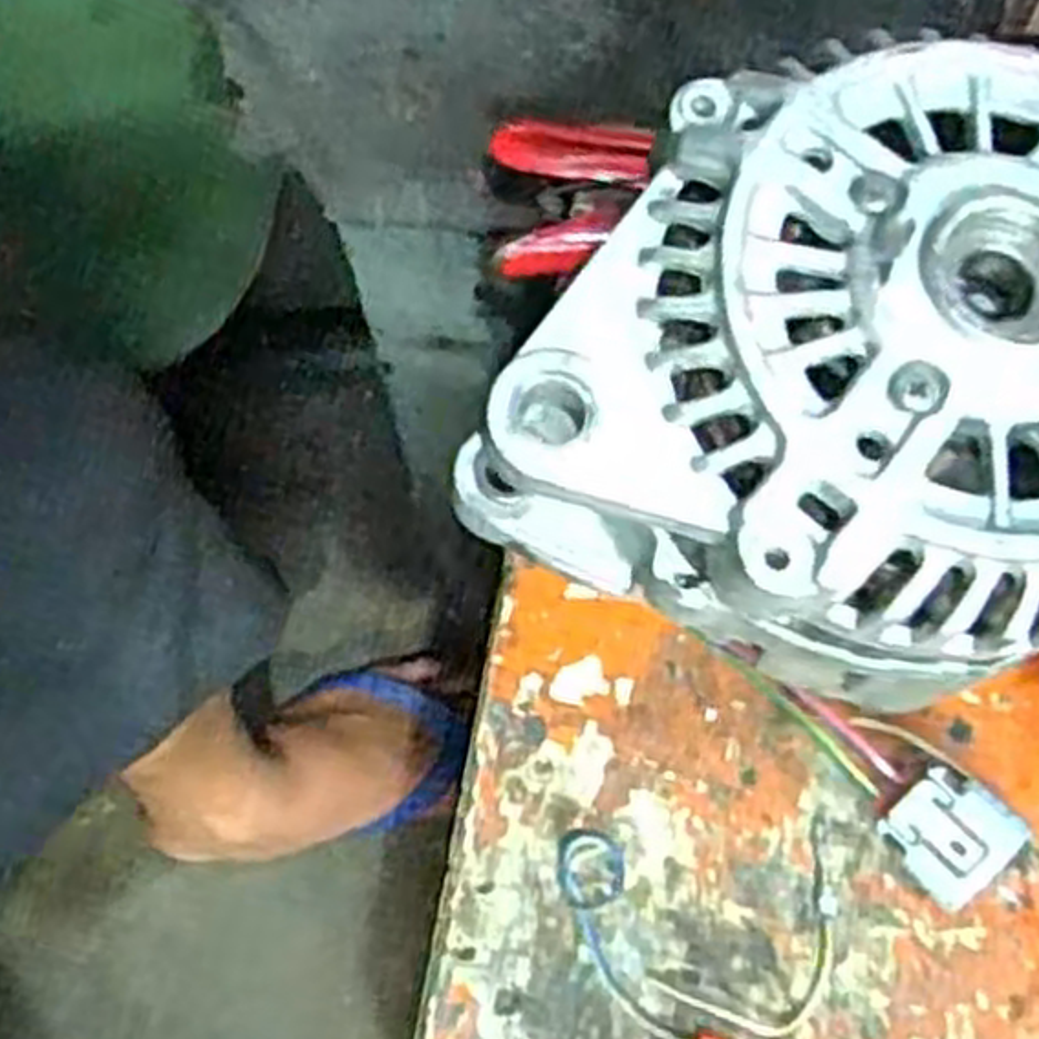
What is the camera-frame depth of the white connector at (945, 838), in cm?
32.2
